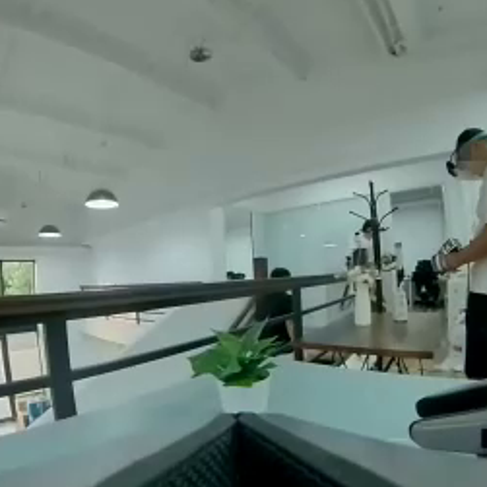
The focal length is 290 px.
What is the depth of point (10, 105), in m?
3.214
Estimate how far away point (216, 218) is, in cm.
466.0
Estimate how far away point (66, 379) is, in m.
0.737
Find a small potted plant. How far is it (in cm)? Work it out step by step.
Pixel: (241, 363)
Edges: (217, 338), (266, 393)
Size in the image = √((266 - 217)² + (393 - 338)²) = 74 px
Real size ≈ 14.4 cm
Distance from the camera = focal length × real size / size in the image = 290 × 14.4 / 74 = 56.4 cm
